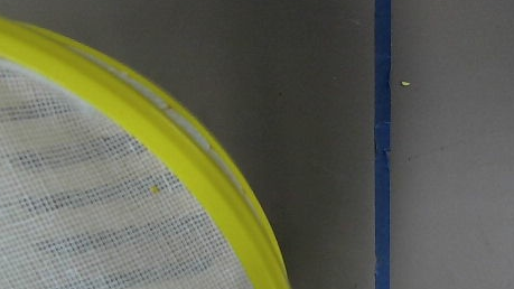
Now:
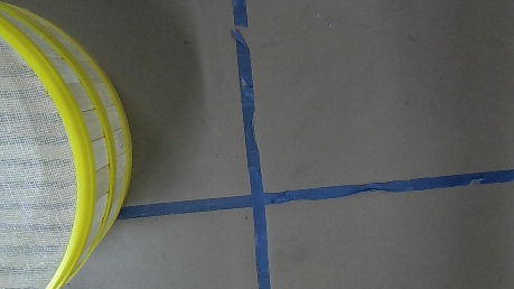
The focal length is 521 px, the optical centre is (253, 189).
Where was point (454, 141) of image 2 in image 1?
out of view
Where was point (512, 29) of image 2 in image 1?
[335, 159]
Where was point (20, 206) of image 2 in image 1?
out of view
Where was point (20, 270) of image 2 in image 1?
out of view
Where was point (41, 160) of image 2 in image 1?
out of view
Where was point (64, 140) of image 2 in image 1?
out of view
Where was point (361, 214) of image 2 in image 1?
out of view
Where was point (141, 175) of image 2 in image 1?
out of view
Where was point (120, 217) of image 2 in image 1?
out of view
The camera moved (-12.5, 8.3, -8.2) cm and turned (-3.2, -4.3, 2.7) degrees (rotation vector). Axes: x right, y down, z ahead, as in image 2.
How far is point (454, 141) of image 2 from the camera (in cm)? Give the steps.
In image 1: out of view, so can't triangulate
Depth ≈ 41.4 cm
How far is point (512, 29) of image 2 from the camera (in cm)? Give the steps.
In image 1: (335, 159)
Lens distortion: small
Without the rotation = (335, 159) rotated by (3.2, 4.3, -2.7) degrees = (374, 124)
Parallax in x = 374 - 512 = -138 px
Pixels from centre = 374 - 253 = 121 px
Depth = (focal length * move right - pixels from centre * move ahead) / parallax = (521 * (-12.5) - 121 * (-8.2)) / (-138) = (-6512.5 - (-992.2)) / (-138) = -5520.3 / (-138) = 40.0 cm
